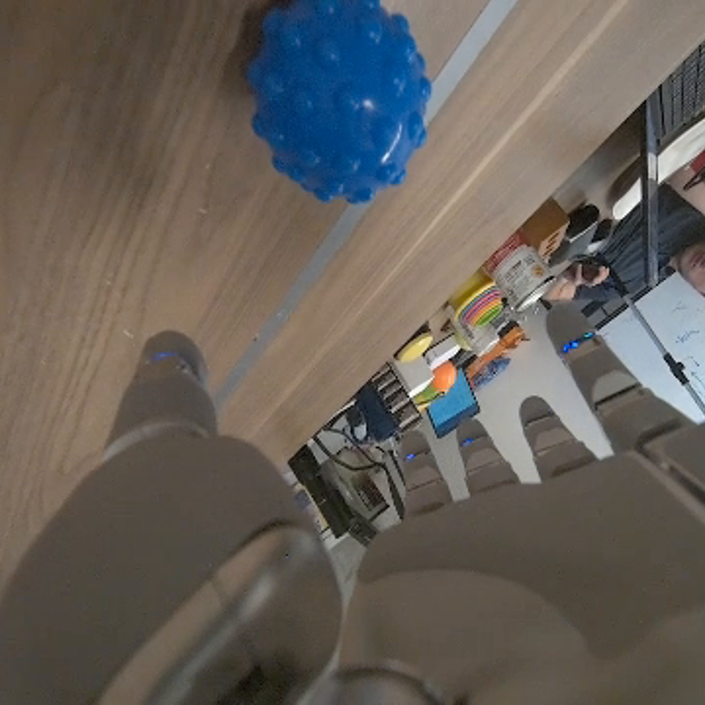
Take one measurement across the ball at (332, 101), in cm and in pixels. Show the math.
Real size ≈ 5.6 cm
Endpoints: (253, 101), (427, 101)
Size in pixels = 427 - 253 = 174 px
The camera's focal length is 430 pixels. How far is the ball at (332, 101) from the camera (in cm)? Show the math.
Depth = focal length · real size / size in pixels = 430 · 5.6 / 174 = 13.8 cm
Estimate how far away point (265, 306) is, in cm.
29.2
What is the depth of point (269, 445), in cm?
57.2
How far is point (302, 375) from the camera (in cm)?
43.7
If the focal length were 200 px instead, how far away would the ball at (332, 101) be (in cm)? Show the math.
Depth = focal length · real size / size in pixels = 200 · 5.6 / 174 = 6.4 cm
